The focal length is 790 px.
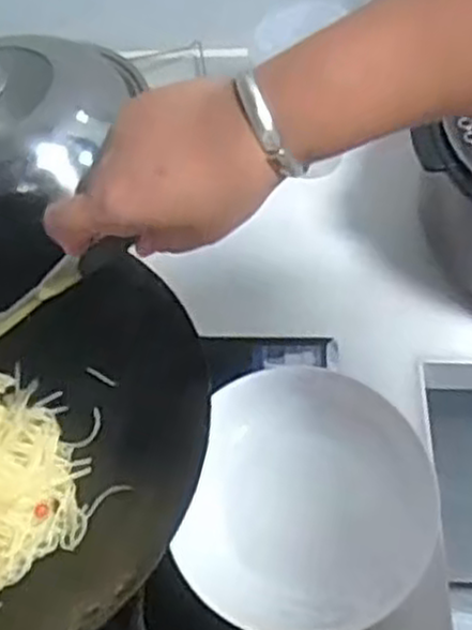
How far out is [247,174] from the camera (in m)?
0.380

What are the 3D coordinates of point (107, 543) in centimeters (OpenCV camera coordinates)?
(-9.0, 15.6, 59.6)

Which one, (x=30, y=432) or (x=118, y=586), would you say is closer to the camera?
(x=118, y=586)

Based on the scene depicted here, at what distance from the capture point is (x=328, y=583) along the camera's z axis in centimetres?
61.7

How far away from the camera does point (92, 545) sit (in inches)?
23.32

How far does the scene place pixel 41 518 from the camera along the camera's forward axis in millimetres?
604

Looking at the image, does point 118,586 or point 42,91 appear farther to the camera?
point 42,91

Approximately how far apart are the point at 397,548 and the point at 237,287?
0.854ft

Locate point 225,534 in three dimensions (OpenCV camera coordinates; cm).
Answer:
(-0.8, 16.2, 64.3)

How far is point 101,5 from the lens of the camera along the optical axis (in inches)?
40.38

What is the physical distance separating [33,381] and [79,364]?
39 mm

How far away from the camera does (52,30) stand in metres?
1.081

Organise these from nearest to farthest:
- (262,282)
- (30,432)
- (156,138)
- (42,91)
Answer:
(156,138) < (30,432) < (262,282) < (42,91)

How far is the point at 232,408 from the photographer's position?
679 millimetres

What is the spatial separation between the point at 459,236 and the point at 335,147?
433 mm

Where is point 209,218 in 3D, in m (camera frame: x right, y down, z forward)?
(-0.013, -0.049, 0.391)

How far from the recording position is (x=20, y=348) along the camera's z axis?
0.665 m

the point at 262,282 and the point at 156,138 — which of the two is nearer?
the point at 156,138

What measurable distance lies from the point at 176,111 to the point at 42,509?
348 mm

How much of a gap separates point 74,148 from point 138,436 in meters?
0.353

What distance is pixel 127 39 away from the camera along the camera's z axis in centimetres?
106.7

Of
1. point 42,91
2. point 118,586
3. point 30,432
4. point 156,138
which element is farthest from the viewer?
point 42,91

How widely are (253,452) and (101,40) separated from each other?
680mm
